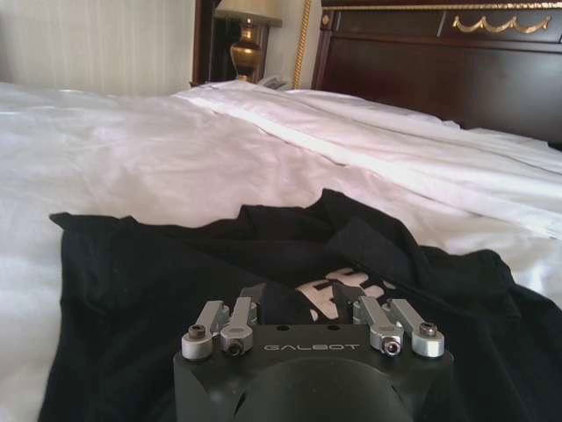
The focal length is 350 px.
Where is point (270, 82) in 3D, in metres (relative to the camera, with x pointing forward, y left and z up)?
(2.123, 0.074, 0.822)

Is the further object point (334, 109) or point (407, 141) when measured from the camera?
point (334, 109)

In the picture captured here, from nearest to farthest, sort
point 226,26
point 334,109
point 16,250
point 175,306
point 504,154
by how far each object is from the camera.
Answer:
1. point 175,306
2. point 16,250
3. point 504,154
4. point 334,109
5. point 226,26

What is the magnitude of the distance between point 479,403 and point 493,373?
26 millimetres

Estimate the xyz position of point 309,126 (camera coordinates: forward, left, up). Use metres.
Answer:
(0.903, -0.069, 0.234)

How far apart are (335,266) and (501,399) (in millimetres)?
172

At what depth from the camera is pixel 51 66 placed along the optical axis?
106.17 inches

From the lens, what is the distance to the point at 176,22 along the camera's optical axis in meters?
3.126

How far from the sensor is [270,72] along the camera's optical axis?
2.486 m

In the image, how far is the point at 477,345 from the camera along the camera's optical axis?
0.265 m

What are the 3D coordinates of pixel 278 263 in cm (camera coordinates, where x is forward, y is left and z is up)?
(35.1, 0.4, -4.8)

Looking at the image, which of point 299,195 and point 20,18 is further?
point 20,18

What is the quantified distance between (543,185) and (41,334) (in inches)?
26.97

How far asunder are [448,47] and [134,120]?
1368 millimetres

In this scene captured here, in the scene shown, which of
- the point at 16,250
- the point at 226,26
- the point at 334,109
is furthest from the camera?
the point at 226,26

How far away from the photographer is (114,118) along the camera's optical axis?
80.7 centimetres

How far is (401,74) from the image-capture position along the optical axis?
1685 mm

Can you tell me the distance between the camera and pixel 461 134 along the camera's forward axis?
0.847m

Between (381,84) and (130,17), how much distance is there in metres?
2.334

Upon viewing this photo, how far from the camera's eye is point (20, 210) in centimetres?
37.0

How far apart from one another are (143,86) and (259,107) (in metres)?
2.579

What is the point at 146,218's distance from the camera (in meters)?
0.409
